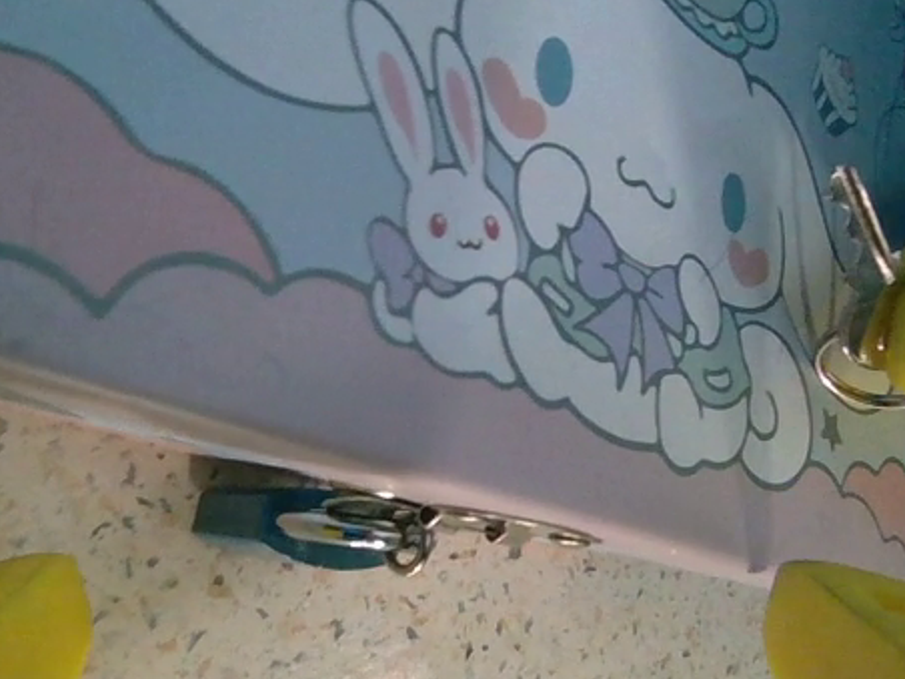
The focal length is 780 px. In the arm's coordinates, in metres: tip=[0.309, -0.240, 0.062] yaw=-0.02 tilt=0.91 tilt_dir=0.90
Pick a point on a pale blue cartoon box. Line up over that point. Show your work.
Pale blue cartoon box: at (175, 93)
Spot straight below the gripper: (240, 561)
Error right in the image ≈ -0.043 m
Error up in the image ≈ 0.042 m
Image right, in the arm's axes = (cos(yaw), sin(yaw)) = (cos(-0.02), sin(-0.02)) = (1.000, -0.020)
Image up, in the arm's axes = (-sin(yaw), cos(yaw)) = (0.020, 1.000)
Move = error right × image right + error up × image up = -0.043 × (1.000, -0.020) + 0.042 × (0.020, 1.000) = (-0.042, 0.043) m
New position = tip + move = (0.309, -0.240) + (-0.042, 0.043) = (0.267, -0.197) m
Distance to move = √((-0.042)² + 0.043²) = 0.060 m
Lined up already (within 0.02 m)? 0.060 ≥ 0.02, so no
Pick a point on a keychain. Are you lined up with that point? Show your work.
Keychain: at (299, 523)
Spot straight below the gripper: (240, 561)
Error right in the image ≈ -0.001 m
Error up in the image ≈ 0.008 m
Image right, in the arm's axes = (cos(yaw), sin(yaw)) = (cos(-0.02), sin(-0.02)) = (1.000, -0.020)
Image up, in the arm's axes = (-sin(yaw), cos(yaw)) = (0.020, 1.000)
Move = error right × image right + error up × image up = -0.001 × (1.000, -0.020) + 0.008 × (0.020, 1.000) = (-0.001, 0.008) m
New position = tip + move = (0.309, -0.240) + (-0.001, 0.008) = (0.308, -0.232) m
Distance to move = √((-0.001)² + 0.008²) = 0.008 m
Lined up (within 0.02 m)? 0.008 < 0.02, so yes
